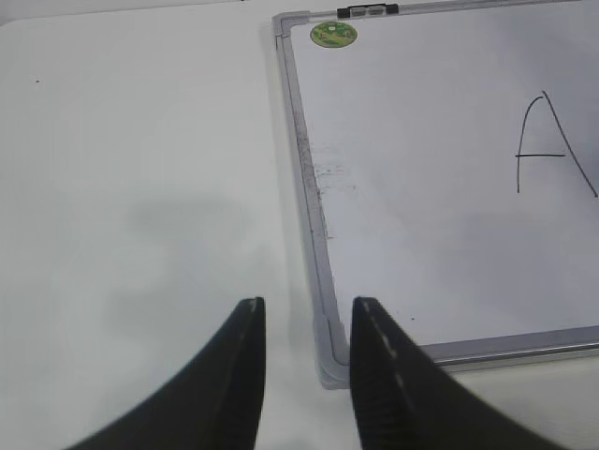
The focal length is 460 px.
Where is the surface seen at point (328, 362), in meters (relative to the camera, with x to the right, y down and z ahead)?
(0.019, 0.102, 0.308)

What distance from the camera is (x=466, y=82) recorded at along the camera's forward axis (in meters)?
0.478

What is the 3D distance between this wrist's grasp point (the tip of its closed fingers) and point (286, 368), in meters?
0.208

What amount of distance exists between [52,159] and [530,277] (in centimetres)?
42.6

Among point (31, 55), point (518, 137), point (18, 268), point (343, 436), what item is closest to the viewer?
point (343, 436)

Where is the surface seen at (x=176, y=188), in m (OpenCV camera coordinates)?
(-0.110, -0.019, 0.413)

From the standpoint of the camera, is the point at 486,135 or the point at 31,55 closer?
the point at 486,135

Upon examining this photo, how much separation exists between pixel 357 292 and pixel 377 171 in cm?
12.1

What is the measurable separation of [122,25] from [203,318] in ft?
1.362

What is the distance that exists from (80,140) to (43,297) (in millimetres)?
171

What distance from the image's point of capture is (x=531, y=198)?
0.388 m

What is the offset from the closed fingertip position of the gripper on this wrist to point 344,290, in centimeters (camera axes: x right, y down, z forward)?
(3.1, 2.4, 22.2)

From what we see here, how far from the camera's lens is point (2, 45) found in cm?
55.4

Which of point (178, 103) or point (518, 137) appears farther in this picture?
point (178, 103)

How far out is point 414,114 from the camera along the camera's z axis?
1.482 feet

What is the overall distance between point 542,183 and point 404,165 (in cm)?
11.6

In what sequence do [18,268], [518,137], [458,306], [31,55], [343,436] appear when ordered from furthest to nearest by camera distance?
[31,55] > [518,137] > [18,268] > [458,306] > [343,436]

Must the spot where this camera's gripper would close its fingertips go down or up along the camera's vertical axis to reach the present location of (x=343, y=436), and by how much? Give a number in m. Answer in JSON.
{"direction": "down", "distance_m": 0.105}

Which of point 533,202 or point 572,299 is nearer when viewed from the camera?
point 572,299

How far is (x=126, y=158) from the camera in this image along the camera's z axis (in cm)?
43.6

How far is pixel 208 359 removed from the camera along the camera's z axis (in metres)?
0.086

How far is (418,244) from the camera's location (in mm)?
363

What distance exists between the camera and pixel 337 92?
1.559 feet

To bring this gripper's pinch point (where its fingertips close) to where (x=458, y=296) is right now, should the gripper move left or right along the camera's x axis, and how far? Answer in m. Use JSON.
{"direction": "right", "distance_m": 0.113}

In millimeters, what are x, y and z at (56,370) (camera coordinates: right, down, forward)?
(-165, 109, 316)

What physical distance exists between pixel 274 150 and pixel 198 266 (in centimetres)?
13.8

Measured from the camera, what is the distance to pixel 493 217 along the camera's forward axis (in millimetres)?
377
